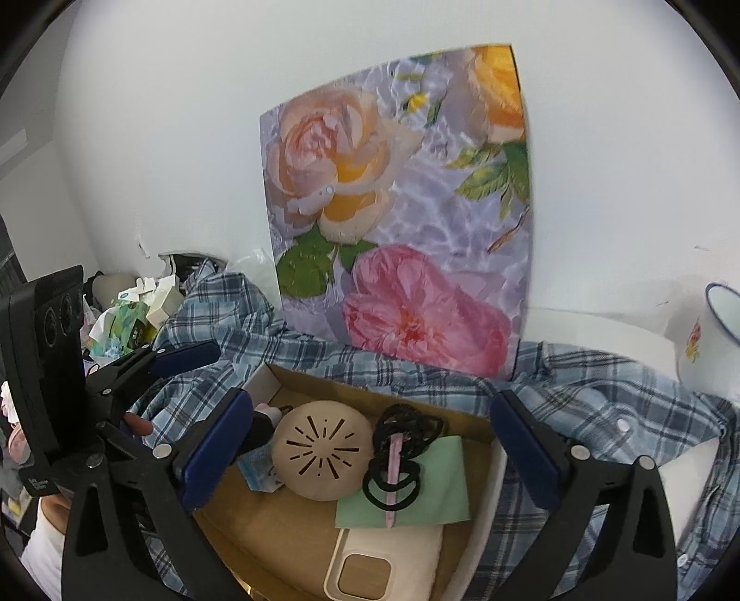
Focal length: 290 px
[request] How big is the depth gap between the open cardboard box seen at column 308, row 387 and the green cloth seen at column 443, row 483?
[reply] 0.102 m
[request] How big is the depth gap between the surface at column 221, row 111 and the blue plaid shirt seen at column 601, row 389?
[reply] 0.153 m
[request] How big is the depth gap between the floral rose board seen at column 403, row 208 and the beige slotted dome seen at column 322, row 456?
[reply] 0.047 m
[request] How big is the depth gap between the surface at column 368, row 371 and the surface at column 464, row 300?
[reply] 0.047 m
